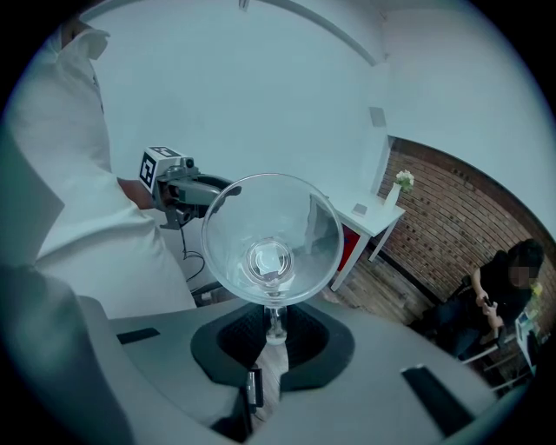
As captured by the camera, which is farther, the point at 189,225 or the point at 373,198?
the point at 373,198

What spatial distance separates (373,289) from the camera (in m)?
1.11

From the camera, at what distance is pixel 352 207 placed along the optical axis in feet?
2.98

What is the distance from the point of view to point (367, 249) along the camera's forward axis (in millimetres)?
1553

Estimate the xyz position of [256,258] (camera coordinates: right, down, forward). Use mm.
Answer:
(-16, 26, 95)

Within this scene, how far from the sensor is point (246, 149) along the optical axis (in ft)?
2.24

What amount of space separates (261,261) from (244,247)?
16 mm

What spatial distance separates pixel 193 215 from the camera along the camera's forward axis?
235 mm

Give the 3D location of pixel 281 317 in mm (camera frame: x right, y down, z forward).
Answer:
(2, 72, 88)

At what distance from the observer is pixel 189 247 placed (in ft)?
2.68

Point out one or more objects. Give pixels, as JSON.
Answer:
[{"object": "clear stemmed glass", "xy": [271, 240]}]

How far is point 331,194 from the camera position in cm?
109.3

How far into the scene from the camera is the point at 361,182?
129.8 cm

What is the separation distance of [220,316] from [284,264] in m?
0.06

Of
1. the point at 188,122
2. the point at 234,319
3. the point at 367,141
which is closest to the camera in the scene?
the point at 234,319

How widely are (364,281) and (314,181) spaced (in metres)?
1.17

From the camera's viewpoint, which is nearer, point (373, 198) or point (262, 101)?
point (262, 101)

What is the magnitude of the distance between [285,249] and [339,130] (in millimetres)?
1175
